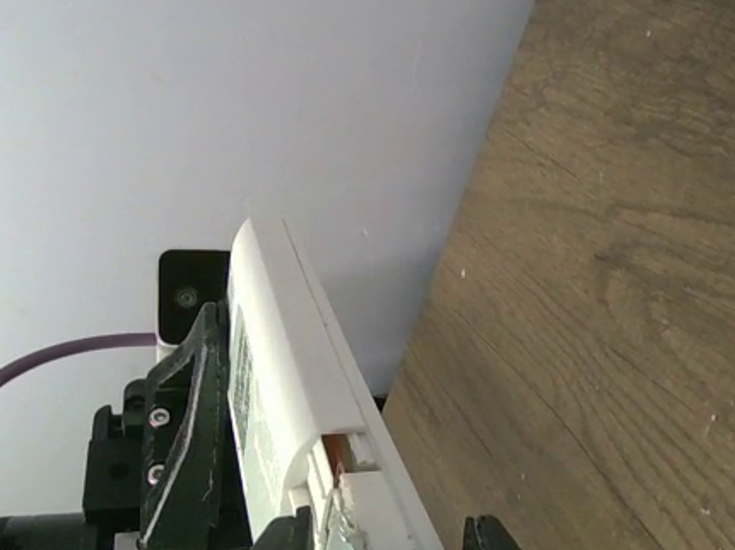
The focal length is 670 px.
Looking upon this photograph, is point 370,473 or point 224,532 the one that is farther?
point 224,532

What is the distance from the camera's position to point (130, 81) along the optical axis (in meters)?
0.547

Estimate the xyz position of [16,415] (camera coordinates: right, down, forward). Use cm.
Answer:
(-33.3, 13.4, 64.2)

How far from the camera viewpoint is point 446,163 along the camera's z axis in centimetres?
63.8

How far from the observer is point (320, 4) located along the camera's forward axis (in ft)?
1.821

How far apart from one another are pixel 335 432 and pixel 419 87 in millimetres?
528

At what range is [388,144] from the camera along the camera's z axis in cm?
61.7

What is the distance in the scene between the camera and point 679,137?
355 mm

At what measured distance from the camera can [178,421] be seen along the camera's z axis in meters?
0.224

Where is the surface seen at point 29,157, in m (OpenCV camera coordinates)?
(-0.270, -0.093, 0.554)

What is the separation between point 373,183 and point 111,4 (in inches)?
10.01

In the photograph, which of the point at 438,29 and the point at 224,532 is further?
the point at 438,29

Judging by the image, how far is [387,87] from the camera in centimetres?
59.5

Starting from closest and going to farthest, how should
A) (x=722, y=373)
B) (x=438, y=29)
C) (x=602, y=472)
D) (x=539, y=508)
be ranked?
(x=722, y=373) → (x=602, y=472) → (x=539, y=508) → (x=438, y=29)

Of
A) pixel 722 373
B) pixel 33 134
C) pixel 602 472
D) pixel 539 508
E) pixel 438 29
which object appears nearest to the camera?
pixel 722 373

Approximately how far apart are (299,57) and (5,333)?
35.9 cm

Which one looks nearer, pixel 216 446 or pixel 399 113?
pixel 216 446

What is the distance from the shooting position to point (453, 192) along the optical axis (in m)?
0.652

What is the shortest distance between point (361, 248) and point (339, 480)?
0.556 m

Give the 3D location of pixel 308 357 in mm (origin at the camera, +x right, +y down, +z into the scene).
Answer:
(-11, 16, 129)

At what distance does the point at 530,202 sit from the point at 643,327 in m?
0.156

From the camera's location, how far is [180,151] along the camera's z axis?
0.579 metres

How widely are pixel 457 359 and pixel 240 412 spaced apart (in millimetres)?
393
